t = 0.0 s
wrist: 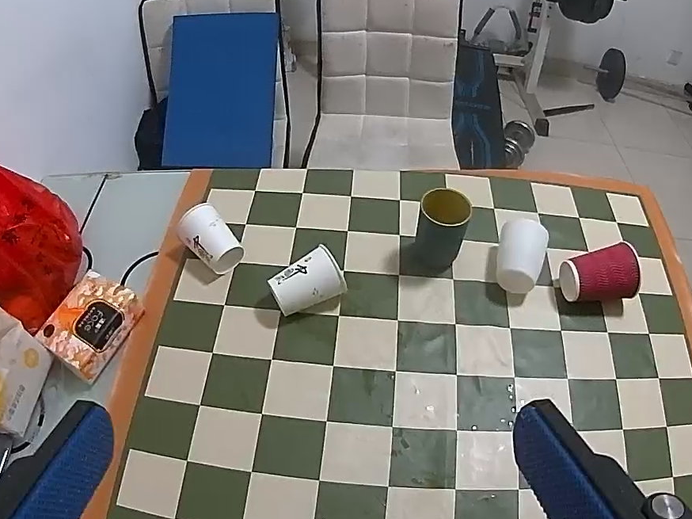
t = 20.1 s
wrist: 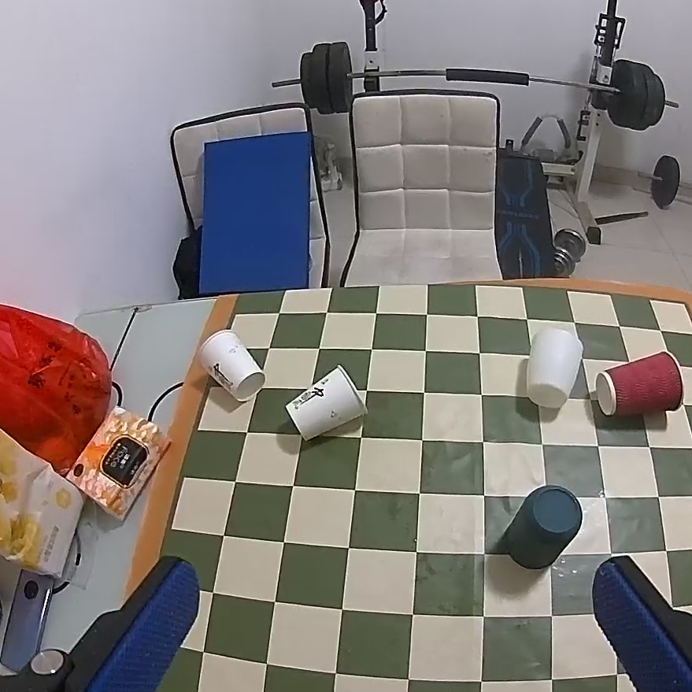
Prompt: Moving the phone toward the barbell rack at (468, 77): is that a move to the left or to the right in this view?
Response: right

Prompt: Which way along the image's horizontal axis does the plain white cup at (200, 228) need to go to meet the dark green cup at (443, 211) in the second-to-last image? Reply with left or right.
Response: right

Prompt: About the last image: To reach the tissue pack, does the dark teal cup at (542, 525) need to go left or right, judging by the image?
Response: left

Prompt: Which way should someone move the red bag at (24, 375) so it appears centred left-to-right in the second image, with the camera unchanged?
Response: right

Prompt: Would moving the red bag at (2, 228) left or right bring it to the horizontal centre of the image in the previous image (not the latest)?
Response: right

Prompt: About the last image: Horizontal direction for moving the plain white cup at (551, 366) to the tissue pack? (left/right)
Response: left

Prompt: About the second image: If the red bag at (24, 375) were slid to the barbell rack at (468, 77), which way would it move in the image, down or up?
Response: up

